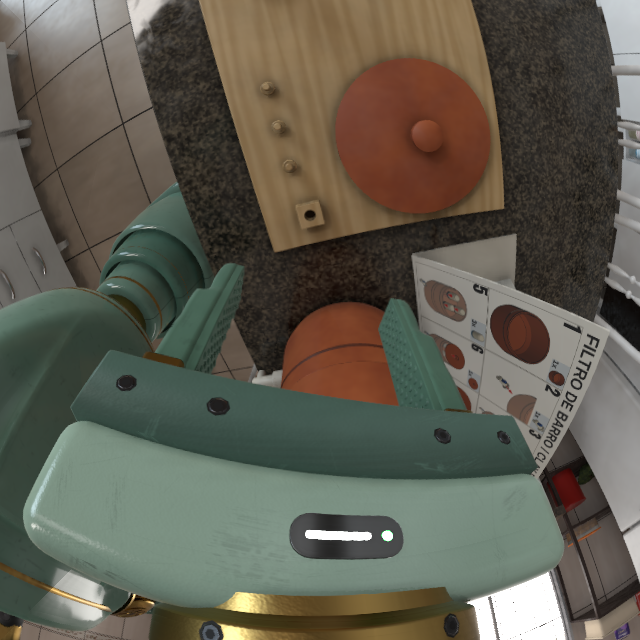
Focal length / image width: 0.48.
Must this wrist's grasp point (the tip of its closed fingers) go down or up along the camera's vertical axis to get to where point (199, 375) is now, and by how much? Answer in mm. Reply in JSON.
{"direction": "down", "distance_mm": 23}

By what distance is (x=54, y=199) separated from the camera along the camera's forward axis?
39.89 inches

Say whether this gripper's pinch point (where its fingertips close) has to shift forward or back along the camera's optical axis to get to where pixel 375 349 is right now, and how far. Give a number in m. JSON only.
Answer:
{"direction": "forward", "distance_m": 0.225}

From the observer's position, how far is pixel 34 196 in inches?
34.70

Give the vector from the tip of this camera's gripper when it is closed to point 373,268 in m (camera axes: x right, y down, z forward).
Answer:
(0.085, -0.069, 0.311)

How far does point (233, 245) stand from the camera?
0.438 m

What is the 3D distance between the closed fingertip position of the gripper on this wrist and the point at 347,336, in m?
0.250

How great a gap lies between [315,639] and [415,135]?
39.2 cm

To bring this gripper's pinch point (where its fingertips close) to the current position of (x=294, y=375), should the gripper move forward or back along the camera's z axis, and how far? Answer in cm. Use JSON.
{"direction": "forward", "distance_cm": 23.7}

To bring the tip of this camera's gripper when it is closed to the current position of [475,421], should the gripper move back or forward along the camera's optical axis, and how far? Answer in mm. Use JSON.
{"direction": "back", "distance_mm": 82}

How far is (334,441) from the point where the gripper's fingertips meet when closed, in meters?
0.101

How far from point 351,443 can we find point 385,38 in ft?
1.445

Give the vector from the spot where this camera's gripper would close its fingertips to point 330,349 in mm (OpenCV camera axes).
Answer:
(16, 47, 231)

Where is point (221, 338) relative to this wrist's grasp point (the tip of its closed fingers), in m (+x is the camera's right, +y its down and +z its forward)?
(-0.035, 0.018, -0.039)

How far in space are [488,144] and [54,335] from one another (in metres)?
0.595

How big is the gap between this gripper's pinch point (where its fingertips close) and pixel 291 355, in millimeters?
294

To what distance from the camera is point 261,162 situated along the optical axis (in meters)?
0.362

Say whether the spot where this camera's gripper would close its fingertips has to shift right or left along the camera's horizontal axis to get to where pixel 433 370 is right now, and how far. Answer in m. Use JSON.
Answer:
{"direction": "right", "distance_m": 0.044}

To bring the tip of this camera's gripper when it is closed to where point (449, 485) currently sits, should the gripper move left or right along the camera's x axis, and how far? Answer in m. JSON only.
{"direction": "right", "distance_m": 0.029}

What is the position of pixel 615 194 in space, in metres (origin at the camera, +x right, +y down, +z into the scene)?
(0.577, -0.245, 0.364)
